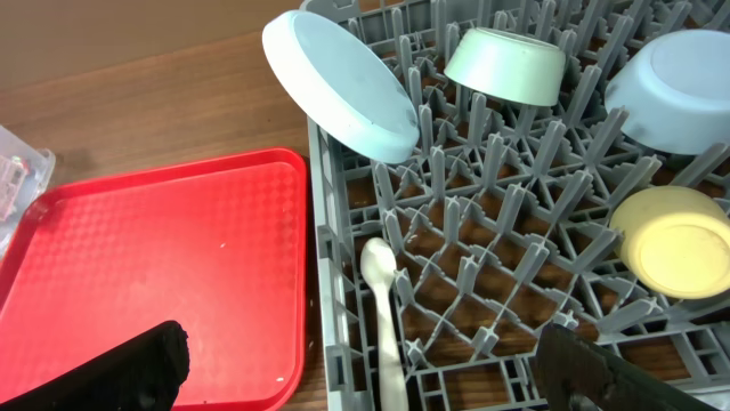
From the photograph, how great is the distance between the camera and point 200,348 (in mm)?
377

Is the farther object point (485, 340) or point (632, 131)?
point (632, 131)

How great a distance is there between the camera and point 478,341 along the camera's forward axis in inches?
12.06

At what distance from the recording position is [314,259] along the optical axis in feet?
1.310

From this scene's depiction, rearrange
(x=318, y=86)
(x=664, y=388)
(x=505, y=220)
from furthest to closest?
(x=505, y=220) > (x=318, y=86) > (x=664, y=388)

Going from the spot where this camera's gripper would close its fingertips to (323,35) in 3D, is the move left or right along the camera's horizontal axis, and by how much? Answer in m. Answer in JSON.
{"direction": "left", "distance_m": 0.035}

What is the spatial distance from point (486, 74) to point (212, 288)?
35.8 cm

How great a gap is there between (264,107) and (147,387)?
496 millimetres

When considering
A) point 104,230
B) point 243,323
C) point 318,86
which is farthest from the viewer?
point 104,230

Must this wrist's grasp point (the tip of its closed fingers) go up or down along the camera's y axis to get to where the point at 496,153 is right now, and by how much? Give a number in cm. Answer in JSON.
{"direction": "up", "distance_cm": 8.1}

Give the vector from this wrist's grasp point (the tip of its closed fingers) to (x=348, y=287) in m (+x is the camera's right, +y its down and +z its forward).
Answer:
(-0.012, 0.043, 0.256)

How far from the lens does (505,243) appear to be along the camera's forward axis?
1.216 feet

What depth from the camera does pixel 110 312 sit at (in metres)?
0.418

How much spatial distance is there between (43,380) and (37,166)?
312 mm

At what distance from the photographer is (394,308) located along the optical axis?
35.6 centimetres

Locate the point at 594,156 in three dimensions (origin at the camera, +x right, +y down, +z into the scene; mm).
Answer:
(231, -47, 364)

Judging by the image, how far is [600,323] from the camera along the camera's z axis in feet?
0.993

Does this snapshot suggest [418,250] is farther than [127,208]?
No

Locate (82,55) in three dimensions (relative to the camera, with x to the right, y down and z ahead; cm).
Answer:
(-48.0, -25.7, 63.1)

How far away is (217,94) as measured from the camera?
0.566 meters

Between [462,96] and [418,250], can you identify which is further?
[462,96]

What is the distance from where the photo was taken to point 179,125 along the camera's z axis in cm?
54.9

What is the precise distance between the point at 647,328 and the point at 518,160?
0.609ft

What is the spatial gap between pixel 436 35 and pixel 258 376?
45.4 centimetres

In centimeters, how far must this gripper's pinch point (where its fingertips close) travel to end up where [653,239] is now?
24.2

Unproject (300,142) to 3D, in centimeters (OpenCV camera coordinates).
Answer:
(-8.0, -8.2, 48.7)

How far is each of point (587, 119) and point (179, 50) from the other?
635mm
